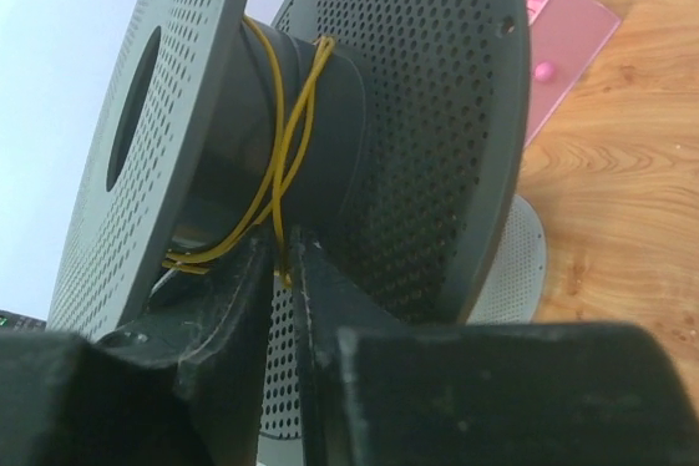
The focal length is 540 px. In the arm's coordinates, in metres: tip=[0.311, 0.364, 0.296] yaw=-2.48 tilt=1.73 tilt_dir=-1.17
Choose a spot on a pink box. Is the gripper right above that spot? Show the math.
Pink box: pixel (573, 23)
Where the gripper would land: (284, 237)
Error right in the image ≈ 0.082 m
Error up in the image ≈ 0.364 m
Image right, in the arm's axes = (cos(yaw), sin(yaw)) = (cos(-2.48), sin(-2.48)) = (-0.789, -0.614)
Image up, in the arm's axes = (-sin(yaw), cos(yaw)) = (0.614, -0.789)
Move = error right · image right + error up · image up = 0.082 · (-0.789, -0.614) + 0.364 · (0.614, -0.789) = (0.159, -0.338) m
Goal = tip + move = (0.311, 0.364) + (0.159, -0.338) = (0.470, 0.026) m
Length of the move = √(0.159² + (-0.338)²) = 0.374 m
Lined up (within 0.02 m)? 0.374 ≥ 0.02, so no
